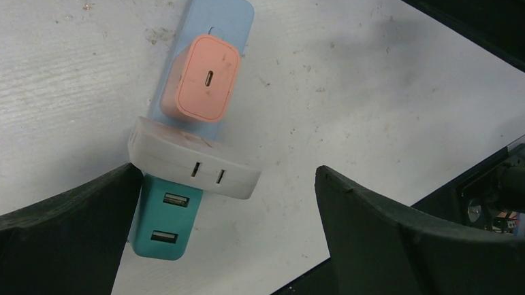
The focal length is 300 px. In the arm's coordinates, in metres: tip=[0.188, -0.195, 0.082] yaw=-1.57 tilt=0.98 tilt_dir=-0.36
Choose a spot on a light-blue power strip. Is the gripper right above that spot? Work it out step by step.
Light-blue power strip: at (220, 13)
Spot straight below the gripper: (227, 170)
Error right in the image ≈ 0.014 m (measured in the arm's xy plane; from this camera angle, the point appears left of the landing spot)
Error up in the image ≈ 0.099 m
Image right, in the arm's axes = (cos(yaw), sin(yaw)) = (cos(-1.57), sin(-1.57)) = (0.001, -1.000)
Image up, in the arm's axes = (-sin(yaw), cos(yaw)) = (1.000, 0.001)
Move = error right · image right + error up · image up = 0.014 · (0.001, -1.000) + 0.099 · (1.000, 0.001) = (0.099, -0.014) m
New position = tip + move = (0.188, -0.195) + (0.099, -0.014) = (0.287, -0.209) m
Length of the move = √(0.099² + (-0.014)²) = 0.100 m
Lined up (within 0.02 m)? 0.100 ≥ 0.02, so no
